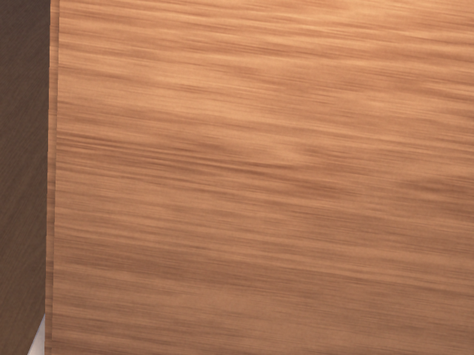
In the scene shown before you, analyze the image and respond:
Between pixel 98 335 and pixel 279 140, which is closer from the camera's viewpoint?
pixel 279 140

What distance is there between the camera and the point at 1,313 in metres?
1.841

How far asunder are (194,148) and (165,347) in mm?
209

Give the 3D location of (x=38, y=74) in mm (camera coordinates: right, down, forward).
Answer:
(-732, -380, 2987)

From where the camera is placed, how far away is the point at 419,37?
0.580 meters

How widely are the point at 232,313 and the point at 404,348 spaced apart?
0.513 ft

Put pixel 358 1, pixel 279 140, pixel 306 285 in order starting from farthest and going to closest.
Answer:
pixel 306 285 > pixel 279 140 > pixel 358 1

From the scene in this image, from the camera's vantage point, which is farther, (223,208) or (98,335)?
(98,335)

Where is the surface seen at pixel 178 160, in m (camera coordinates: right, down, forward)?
(-0.046, -0.013, 0.642)

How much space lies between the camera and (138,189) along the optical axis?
658mm

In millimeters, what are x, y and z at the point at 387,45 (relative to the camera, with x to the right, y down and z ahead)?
(109, -95, 585)

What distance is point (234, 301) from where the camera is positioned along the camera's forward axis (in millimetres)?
708

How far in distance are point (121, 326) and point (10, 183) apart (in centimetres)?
168.2

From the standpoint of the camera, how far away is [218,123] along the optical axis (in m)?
0.624

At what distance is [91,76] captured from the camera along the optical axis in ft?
2.006

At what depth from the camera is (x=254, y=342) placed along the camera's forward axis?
2.391ft

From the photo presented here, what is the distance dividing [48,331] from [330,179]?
0.301m

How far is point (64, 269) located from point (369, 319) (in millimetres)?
268

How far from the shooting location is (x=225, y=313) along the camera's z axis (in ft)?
2.347

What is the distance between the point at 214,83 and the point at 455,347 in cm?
32.4

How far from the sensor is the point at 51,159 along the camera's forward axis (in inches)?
25.72

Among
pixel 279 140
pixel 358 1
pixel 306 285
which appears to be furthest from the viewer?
pixel 306 285
